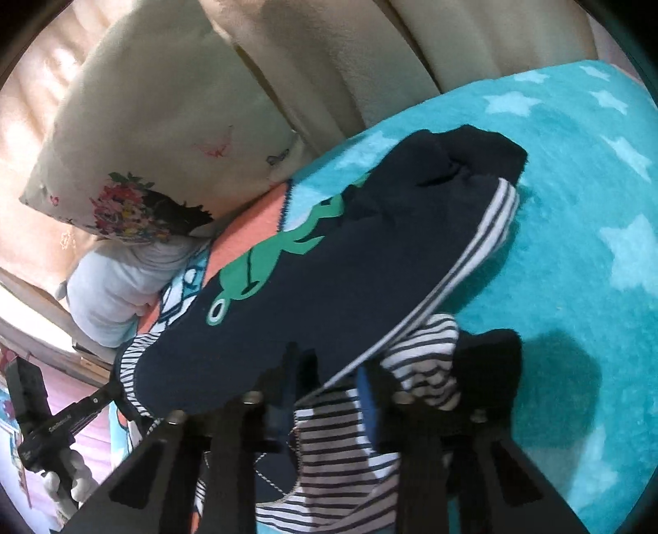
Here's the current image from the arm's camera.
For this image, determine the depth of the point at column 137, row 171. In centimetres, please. The camera is 17.1 centimeters from the point at column 137, row 171.
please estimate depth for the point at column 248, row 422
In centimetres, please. The depth is 6.6 centimeters.
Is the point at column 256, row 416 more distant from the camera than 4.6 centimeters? yes
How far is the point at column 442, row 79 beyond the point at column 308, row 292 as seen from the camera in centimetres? Depth difference is 4.2 centimeters.
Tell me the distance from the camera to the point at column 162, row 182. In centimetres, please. Maybe 19.6 centimeters.
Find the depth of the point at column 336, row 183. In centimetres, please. Around 20.6 centimeters.
